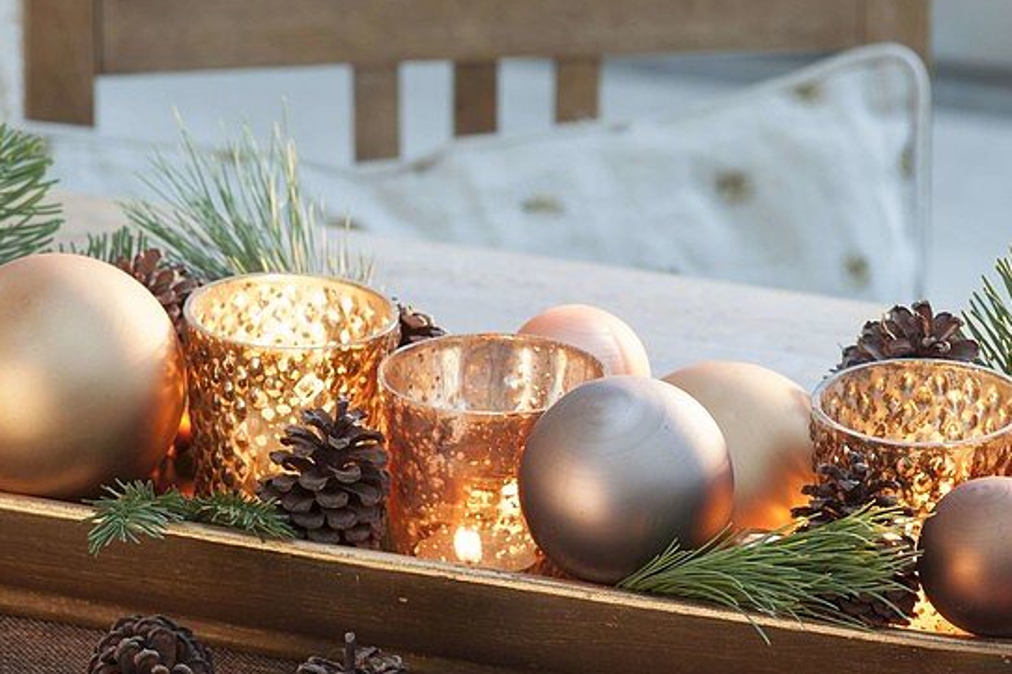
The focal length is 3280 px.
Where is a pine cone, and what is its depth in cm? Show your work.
Location: (846, 501)
Opposite edges: (835, 465), (897, 624)
Size in pixels = sqrt((897 - 835)^2 + (624 - 465)^2) = 171 px
Physical size: about 5.1 cm
Distance = focal length * physical size / size in pixels = 3280 * 5.1 / 171 = 97.8 cm
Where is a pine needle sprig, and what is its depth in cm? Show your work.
Location: (790, 566)
Opposite edges: (620, 585), (912, 555)
Size in pixels = sqrt((912 - 620)^2 + (585 - 555)^2) = 294 px
Physical size: about 8.6 cm
Distance = focal length * physical size / size in pixels = 3280 * 8.6 / 294 = 95.9 cm
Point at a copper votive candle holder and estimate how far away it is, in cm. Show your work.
Location: (469, 441)
Opposite edges: (434, 559), (501, 337)
Size in pixels = sqrt((501 - 434)^2 + (559 - 337)^2) = 232 px
Physical size: about 7.2 cm
Distance = focal length * physical size / size in pixels = 3280 * 7.2 / 232 = 101.8 cm
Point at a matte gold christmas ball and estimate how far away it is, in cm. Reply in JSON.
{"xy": [55, 378], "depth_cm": 100.4}
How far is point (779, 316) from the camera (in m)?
1.330
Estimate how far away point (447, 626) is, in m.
1.006
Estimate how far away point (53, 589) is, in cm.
105.4
